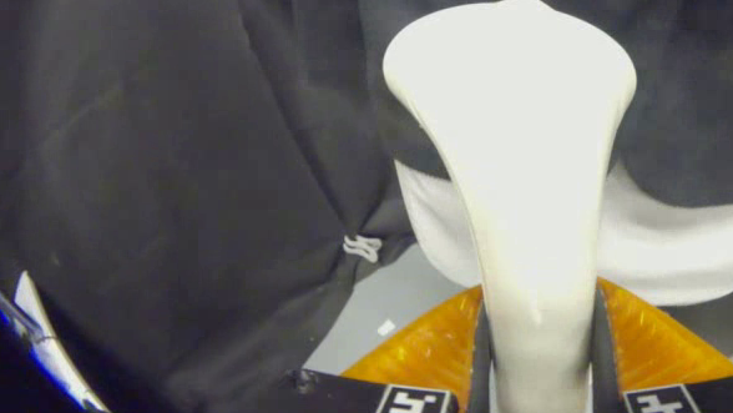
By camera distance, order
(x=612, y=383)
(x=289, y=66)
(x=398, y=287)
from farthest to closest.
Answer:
1. (x=398, y=287)
2. (x=289, y=66)
3. (x=612, y=383)

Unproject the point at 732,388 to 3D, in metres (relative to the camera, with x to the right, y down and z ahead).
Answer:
(0.065, 0.052, 0.050)

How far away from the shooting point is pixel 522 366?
0.358 feet

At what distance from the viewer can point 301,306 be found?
1.288 meters

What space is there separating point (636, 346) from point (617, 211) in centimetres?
17.5

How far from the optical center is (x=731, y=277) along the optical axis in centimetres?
23.9

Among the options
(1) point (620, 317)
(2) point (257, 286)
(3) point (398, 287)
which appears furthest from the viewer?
(3) point (398, 287)

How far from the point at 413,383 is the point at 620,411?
4.9 centimetres

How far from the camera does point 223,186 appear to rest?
3.182 ft

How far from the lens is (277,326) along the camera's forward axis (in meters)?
1.217

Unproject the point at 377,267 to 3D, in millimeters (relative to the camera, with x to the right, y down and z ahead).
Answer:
(25, 248, 1444)

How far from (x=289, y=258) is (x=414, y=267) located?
44.5 centimetres

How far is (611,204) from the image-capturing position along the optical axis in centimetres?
22.5

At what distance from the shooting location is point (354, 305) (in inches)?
53.53

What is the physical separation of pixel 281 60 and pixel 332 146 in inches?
13.56

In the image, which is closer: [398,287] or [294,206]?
[294,206]

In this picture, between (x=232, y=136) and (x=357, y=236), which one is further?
(x=357, y=236)

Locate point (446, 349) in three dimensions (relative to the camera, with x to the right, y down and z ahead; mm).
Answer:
(18, 47, 108)

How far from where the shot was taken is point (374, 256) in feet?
4.631

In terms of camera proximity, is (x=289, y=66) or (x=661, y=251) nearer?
(x=661, y=251)

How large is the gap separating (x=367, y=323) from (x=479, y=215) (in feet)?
4.094

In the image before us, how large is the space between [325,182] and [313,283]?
395mm

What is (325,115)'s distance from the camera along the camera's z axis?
1.031m
